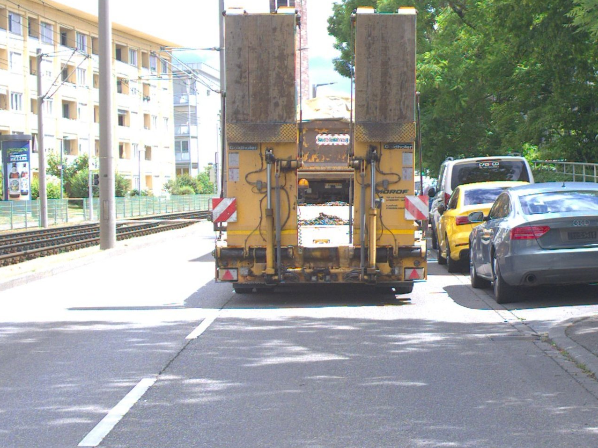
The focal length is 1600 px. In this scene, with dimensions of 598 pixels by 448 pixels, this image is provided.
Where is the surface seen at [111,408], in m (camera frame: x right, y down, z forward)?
(-1.23, 1.21, 10.65)

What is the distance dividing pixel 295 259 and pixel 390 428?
9.05 m

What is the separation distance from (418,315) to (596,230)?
7.39ft

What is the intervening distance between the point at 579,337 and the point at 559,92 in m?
25.6

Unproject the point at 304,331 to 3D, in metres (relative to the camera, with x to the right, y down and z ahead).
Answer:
(0.05, 1.06, 15.94)

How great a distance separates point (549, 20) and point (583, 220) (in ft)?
66.8

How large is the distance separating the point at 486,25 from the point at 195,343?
25.7 metres

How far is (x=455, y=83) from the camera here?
128 feet

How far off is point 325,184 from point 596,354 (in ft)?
56.4

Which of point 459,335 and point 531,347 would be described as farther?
point 459,335

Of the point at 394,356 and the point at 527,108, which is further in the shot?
the point at 527,108

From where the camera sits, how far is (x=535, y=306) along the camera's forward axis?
1851 cm

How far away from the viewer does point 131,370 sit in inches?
503

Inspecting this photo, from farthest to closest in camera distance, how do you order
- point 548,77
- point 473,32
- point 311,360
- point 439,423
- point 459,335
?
point 473,32 → point 548,77 → point 459,335 → point 311,360 → point 439,423

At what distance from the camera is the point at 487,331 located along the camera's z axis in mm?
15777

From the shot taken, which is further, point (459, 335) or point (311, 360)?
point (459, 335)

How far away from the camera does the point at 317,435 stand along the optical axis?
951cm

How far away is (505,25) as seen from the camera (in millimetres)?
37083

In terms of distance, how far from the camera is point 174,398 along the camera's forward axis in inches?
442

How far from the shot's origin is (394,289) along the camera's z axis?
20.2 meters

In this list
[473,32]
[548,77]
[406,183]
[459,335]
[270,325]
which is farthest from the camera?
[473,32]

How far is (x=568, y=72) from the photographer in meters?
38.7

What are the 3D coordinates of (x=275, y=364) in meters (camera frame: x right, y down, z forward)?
(-0.20, 1.15, 13.18)
